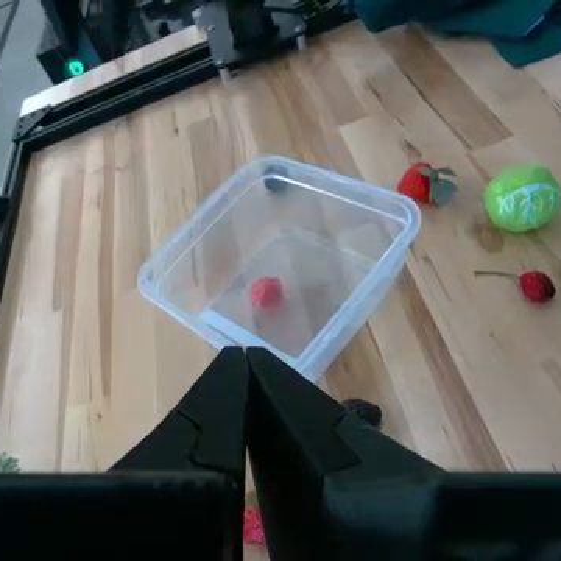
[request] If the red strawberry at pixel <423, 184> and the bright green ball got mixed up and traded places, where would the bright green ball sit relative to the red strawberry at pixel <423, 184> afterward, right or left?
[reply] Left.
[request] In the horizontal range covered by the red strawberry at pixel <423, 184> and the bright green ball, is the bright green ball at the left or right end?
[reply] Right.
